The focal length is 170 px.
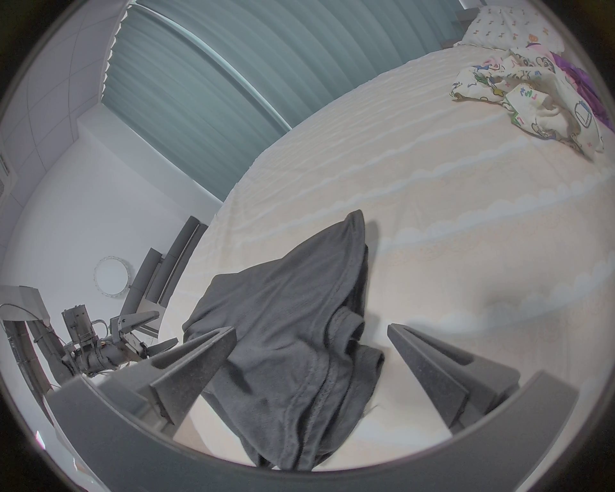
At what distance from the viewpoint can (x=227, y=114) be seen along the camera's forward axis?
122.0 cm

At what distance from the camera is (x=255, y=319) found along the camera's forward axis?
161mm

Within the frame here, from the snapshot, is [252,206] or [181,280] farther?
[181,280]

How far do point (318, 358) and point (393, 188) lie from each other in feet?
0.613

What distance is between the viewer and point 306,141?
1.778 feet

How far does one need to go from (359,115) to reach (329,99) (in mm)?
1022

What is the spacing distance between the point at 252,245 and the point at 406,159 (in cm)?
30.6

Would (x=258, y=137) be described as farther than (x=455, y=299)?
Yes

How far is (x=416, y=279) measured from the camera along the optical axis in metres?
0.113

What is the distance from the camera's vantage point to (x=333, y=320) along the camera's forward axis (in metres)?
0.113

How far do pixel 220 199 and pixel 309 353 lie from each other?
258.5cm

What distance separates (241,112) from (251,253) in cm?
159.6

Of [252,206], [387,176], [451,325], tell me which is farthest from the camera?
[252,206]

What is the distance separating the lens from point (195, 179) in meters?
1.946

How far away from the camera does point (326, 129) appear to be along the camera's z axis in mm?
487

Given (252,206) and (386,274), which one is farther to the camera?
(252,206)

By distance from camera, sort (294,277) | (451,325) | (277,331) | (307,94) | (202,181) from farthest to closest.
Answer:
(202,181), (307,94), (294,277), (277,331), (451,325)

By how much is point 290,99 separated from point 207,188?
5.499 feet

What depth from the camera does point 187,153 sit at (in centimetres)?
160.9

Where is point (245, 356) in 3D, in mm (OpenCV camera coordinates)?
(-60, 107, 138)

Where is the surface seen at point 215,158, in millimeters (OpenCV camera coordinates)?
(-1076, -1031, 1661)

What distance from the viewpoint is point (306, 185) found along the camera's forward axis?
32.3cm

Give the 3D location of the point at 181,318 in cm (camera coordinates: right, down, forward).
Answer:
(-39.6, 22.8, 41.9)
